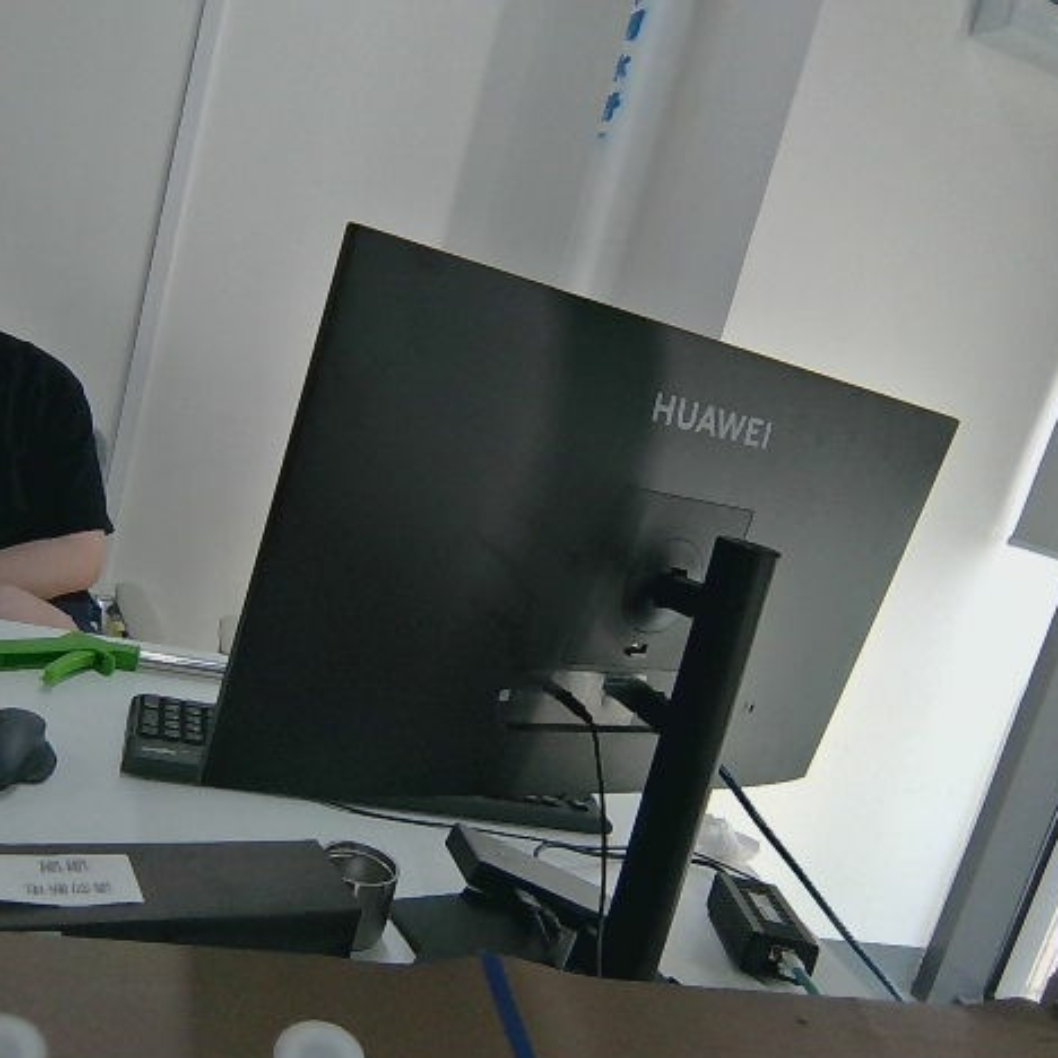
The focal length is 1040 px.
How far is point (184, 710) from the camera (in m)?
0.95
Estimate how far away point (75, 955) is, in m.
0.47
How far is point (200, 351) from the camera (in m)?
2.27
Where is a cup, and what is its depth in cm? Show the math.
Position in the image: (369, 871)
Edges: (356, 841), (381, 932)
Apparent size = √((381 - 356)² + (932 - 841)²) = 94 px
Real size ≈ 6.2 cm
Distance = focal length × real size / apparent size = 1040 × 6.2 / 94 = 68.6 cm
